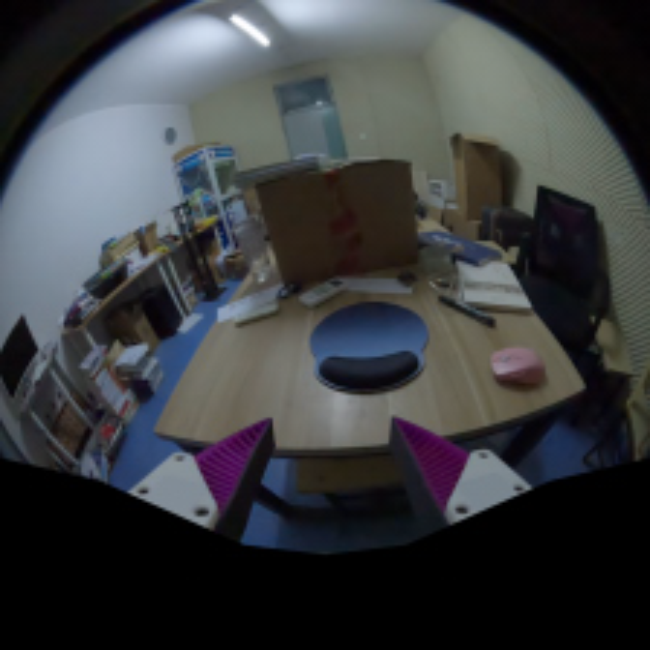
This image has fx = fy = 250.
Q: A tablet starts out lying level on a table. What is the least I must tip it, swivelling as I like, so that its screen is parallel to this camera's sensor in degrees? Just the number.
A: 55
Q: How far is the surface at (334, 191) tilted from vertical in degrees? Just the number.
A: 2
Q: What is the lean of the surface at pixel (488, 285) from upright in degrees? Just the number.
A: 89
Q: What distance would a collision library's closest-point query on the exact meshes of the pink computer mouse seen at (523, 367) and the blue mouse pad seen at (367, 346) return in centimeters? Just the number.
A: 11.5
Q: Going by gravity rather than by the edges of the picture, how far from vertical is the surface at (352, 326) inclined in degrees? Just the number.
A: 89
